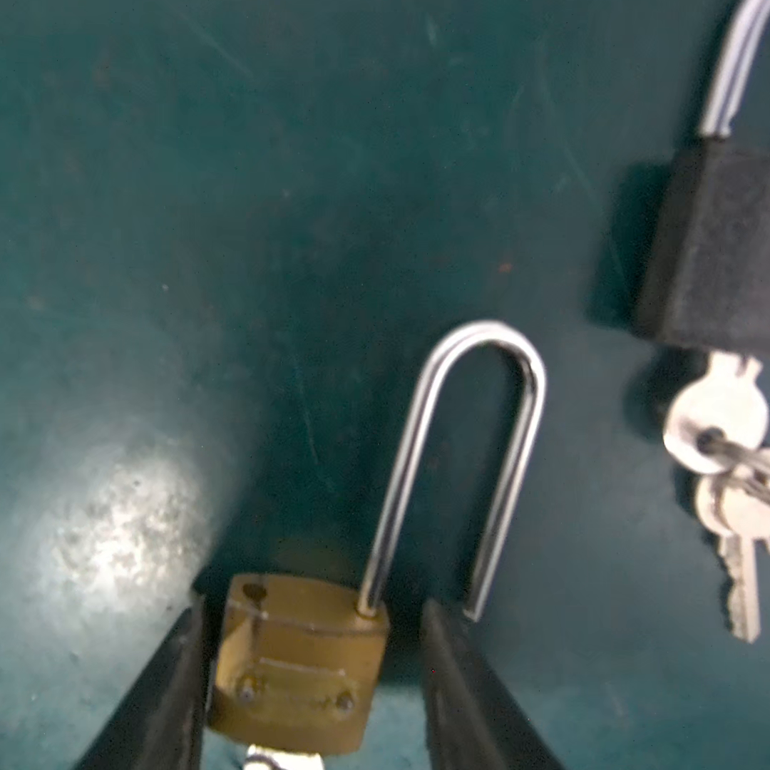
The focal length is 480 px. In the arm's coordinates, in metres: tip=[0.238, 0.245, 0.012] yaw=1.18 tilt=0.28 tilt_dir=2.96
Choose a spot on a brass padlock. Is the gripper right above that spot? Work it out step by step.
Brass padlock: at (296, 673)
Where the gripper would land: (312, 631)
Offset right in the image ≈ -0.002 m
Offset up in the image ≈ -0.001 m
Image right, in the arm's axes = (cos(yaw), sin(yaw)) = (cos(1.18), sin(1.18)) = (0.381, 0.925)
Image up, in the arm's axes = (-sin(yaw), cos(yaw)) = (-0.925, 0.381)
Move = offset right × image right + offset up × image up = -0.002 × (0.381, 0.925) + (-0.001) × (-0.925, 0.381) = (0.000, -0.002) m
Target = tip + move = (0.238, 0.245) + (0.000, -0.002) = (0.238, 0.243) m
Length of the move = √(0.000² + (-0.002)²) = 0.002 m
Lined up (within 0.02 m)? 0.002 < 0.02, so yes
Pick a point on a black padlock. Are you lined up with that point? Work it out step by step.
Black padlock: at (763, 254)
Where the gripper would land: (312, 631)
Offset right in the image ≈ 0.068 m
Offset up in the image ≈ 0.068 m
Image right, in the arm's axes = (cos(yaw), sin(yaw)) = (cos(1.18), sin(1.18)) = (0.381, 0.925)
Image up, in the arm's axes = (-sin(yaw), cos(yaw)) = (-0.925, 0.381)
Move = offset right × image right + offset up × image up = 0.068 × (0.381, 0.925) + 0.068 × (-0.925, 0.381) = (-0.037, 0.089) m
Target = tip + move = (0.238, 0.245) + (-0.037, 0.089) = (0.201, 0.334) m
Length of the move = √((-0.037)² + 0.089²) = 0.096 m
Lined up (within 0.02 m)? 0.096 ≥ 0.02, so no
